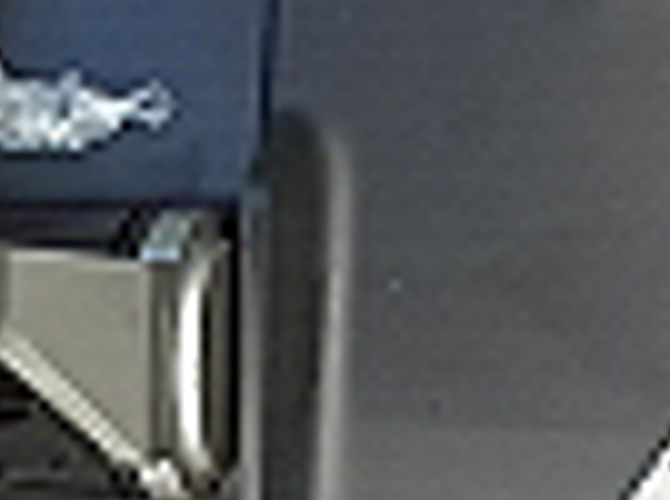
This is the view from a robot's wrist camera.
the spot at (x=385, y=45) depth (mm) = 409
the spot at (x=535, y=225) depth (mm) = 384
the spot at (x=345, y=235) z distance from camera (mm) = 393
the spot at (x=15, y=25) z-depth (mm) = 480
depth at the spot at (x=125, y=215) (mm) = 365
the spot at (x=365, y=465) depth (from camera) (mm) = 372
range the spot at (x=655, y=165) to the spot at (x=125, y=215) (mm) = 213
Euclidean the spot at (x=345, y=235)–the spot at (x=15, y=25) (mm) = 229
